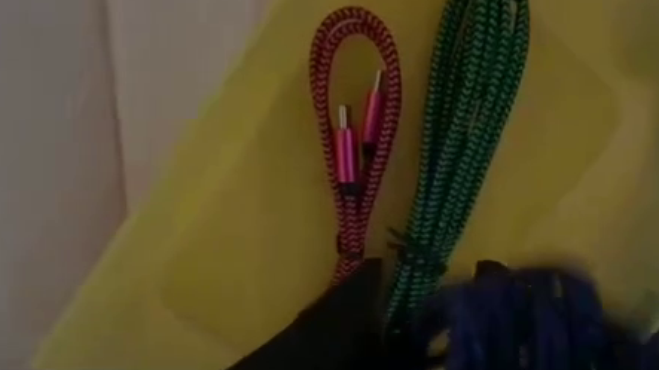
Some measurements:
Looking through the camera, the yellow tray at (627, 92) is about 7.0 in away.
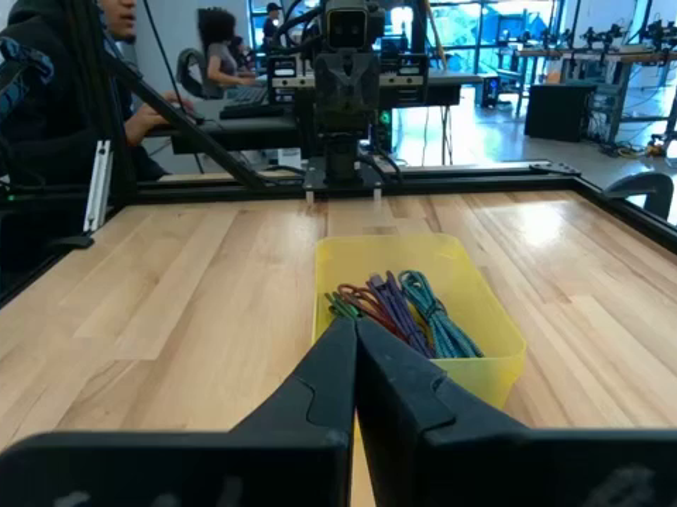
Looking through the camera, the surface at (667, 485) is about 1.5 in away.
